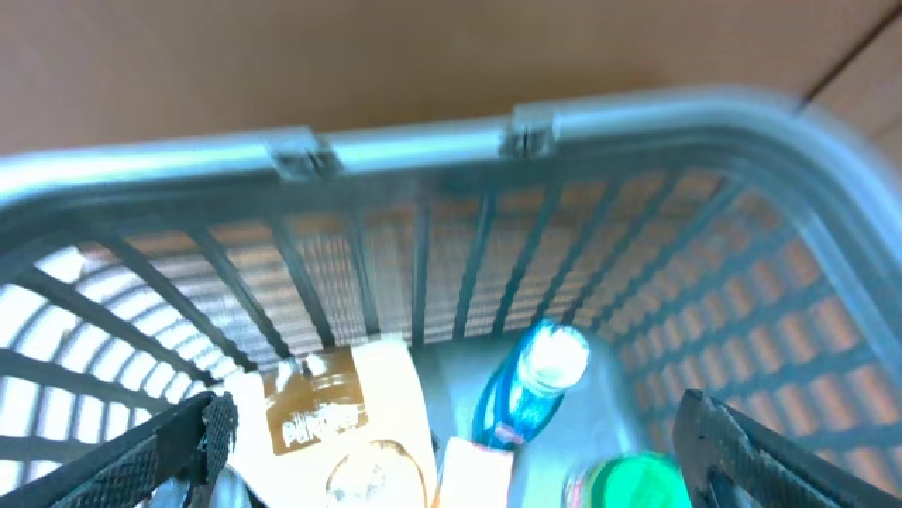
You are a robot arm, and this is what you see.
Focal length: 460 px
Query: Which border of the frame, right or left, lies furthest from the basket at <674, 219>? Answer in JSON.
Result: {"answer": "left"}
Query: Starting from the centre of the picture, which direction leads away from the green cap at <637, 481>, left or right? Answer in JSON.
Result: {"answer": "left"}
